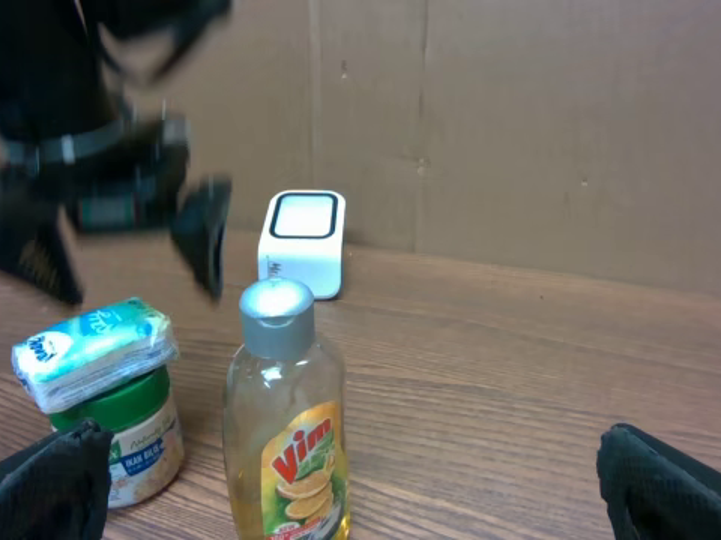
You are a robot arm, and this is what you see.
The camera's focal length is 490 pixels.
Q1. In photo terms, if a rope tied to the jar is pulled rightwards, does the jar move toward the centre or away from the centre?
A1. Toward the centre

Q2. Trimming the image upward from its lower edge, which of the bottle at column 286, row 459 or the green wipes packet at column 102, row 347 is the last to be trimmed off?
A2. The green wipes packet

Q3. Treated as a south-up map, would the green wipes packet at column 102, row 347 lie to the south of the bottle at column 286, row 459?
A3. Yes

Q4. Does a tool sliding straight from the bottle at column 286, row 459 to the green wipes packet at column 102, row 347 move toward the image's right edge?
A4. No

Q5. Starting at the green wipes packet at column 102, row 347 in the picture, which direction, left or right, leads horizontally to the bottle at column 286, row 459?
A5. Right

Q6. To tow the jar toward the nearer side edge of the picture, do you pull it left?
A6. Yes

